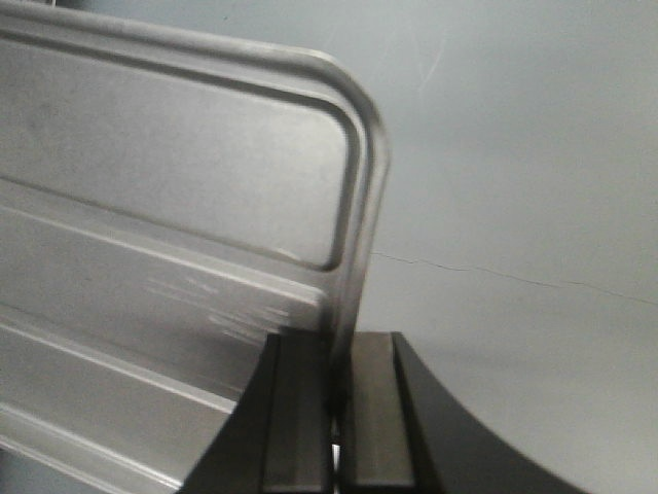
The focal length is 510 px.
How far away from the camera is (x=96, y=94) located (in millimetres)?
119

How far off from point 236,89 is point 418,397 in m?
0.071

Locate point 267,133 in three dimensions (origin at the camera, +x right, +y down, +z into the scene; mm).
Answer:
(-13, -20, 109)

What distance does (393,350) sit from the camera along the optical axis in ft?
0.343

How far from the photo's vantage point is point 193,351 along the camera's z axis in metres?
0.127

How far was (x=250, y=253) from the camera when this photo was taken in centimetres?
11.7

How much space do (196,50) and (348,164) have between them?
0.128 feet

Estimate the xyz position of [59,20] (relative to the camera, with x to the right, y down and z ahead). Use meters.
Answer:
(-0.060, -0.046, 0.114)

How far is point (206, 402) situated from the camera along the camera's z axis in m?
0.131

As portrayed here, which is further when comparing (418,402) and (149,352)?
(149,352)

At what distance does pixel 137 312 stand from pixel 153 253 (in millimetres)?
17

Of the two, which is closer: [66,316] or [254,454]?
[254,454]

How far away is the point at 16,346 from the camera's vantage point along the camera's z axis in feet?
0.487

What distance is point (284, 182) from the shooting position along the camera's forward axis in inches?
4.33

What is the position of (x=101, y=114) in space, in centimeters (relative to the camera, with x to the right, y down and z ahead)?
(-5.3, -2.6, 11.8)

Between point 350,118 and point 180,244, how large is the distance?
50 mm

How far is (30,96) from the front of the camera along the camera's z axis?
0.404ft

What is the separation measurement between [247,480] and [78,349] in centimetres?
9.3

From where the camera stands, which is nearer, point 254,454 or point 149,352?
point 254,454

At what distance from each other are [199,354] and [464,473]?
7.9 centimetres

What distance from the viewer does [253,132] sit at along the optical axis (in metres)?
0.110
